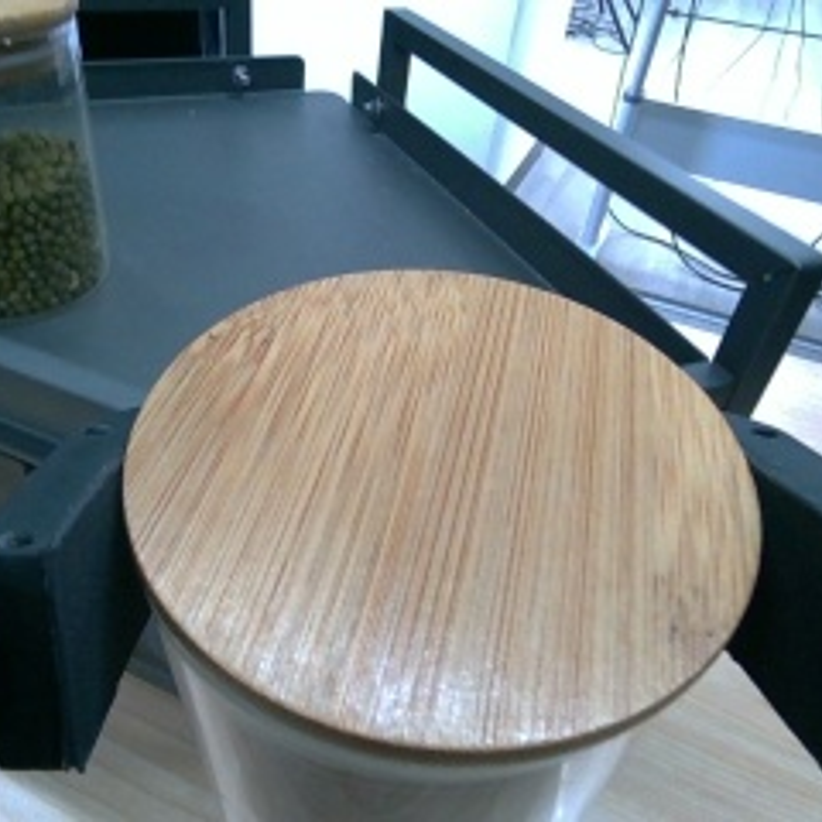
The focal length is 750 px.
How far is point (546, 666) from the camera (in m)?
0.061
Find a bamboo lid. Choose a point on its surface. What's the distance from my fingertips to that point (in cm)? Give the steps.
Where the fingertips would meet: pixel (410, 454), depth ~ 11.2 cm
Bamboo lid: pixel (443, 515), depth ~ 7.2 cm
Forward = object depth - fingertip depth = 7.2 - 11.2 = -4.0 cm
Right of the fingertips ~ 0.0 cm
Down from the fingertips ~ 0.4 cm
Distance = sqrt(forward**2 + right**2 + down**2) = sqrt((-4.0)**2 + 0.0**2 + 0.4**2) = 4.0 cm
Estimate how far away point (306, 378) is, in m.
0.085
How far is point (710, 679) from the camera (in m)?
0.256
